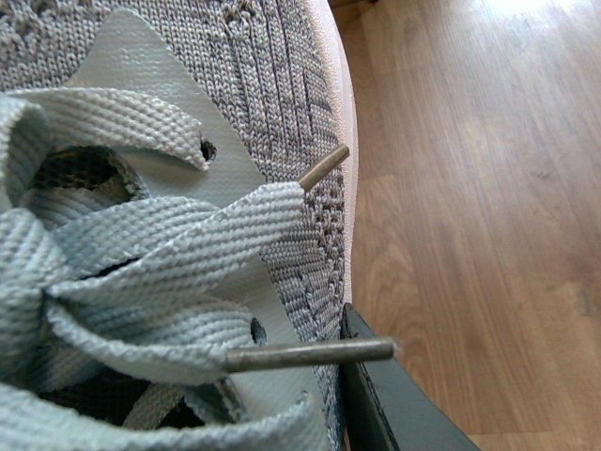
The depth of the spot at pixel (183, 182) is 7.1 centimetres.
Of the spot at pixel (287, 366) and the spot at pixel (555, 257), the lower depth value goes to the spot at pixel (287, 366).
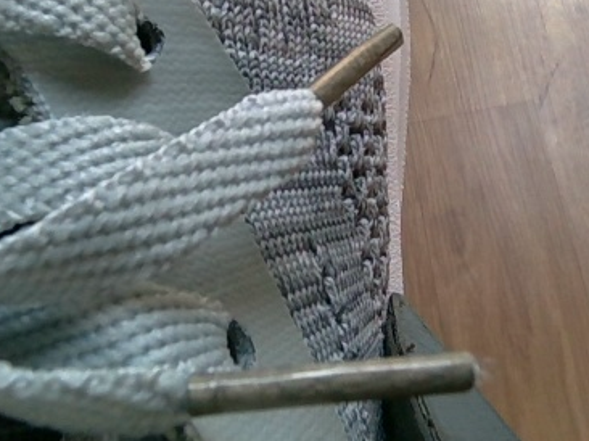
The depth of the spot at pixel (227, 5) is 8.3 centimetres.
